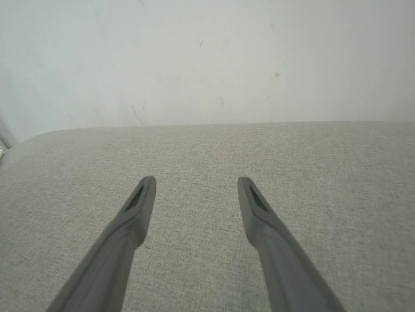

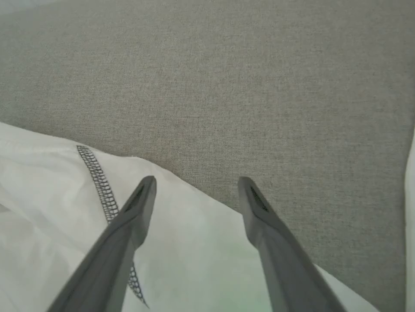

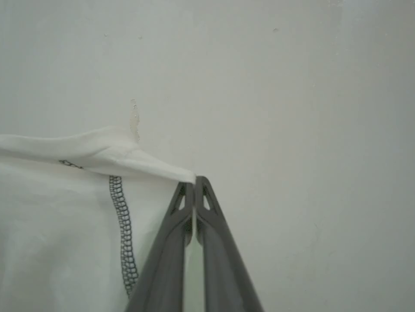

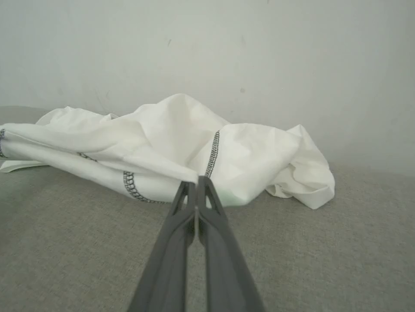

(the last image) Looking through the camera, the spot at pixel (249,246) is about 8 inches away.
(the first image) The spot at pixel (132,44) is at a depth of 20 inches.
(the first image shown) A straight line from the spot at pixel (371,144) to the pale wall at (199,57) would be 15 inches long.
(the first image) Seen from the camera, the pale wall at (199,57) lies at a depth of 19 inches.
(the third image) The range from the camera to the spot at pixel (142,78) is 18 inches.
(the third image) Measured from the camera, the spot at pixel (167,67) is 17 inches away.
